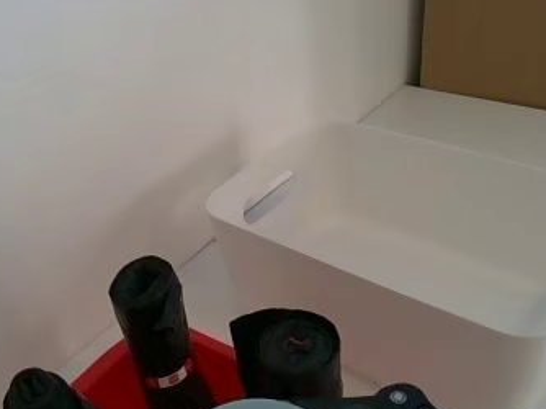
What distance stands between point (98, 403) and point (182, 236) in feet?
0.765

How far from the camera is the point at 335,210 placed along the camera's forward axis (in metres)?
0.702

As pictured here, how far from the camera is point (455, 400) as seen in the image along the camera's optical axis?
474 mm

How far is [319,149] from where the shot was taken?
66.5cm

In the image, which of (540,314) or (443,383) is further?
(540,314)

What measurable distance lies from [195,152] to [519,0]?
513 mm

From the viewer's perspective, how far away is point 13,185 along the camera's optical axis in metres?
0.477

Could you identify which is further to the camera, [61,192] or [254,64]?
[254,64]

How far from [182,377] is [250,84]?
35.9 centimetres

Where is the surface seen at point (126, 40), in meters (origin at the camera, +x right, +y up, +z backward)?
(-0.122, 0.136, -0.531)

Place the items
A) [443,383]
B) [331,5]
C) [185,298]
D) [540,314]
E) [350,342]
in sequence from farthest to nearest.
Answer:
1. [331,5]
2. [185,298]
3. [540,314]
4. [350,342]
5. [443,383]

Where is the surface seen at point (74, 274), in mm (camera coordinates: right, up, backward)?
(-175, -61, -554)

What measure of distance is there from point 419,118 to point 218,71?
38.7cm

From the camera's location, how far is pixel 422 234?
655 millimetres

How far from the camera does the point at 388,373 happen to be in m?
0.505

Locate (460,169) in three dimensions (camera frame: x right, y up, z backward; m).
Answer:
(0.169, 0.032, -0.599)

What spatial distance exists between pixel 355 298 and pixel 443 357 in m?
0.073

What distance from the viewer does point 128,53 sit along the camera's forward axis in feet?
1.757

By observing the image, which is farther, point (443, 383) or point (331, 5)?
point (331, 5)

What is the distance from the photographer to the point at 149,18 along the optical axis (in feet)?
1.792

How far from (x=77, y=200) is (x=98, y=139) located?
0.177 ft

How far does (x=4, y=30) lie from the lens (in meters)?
0.436

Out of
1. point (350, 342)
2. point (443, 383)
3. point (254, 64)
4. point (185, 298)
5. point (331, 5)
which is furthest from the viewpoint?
point (331, 5)
